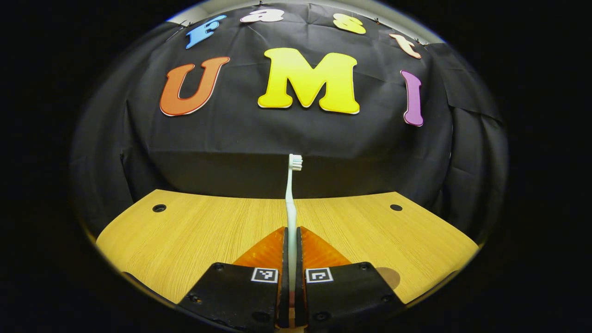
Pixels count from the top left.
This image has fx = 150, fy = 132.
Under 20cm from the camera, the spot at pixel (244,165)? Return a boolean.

False

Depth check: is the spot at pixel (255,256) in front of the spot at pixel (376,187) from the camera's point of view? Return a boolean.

True

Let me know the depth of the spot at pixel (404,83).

40.3cm.

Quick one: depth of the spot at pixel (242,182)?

44.5cm.

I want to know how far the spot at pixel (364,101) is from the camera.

41.4cm.

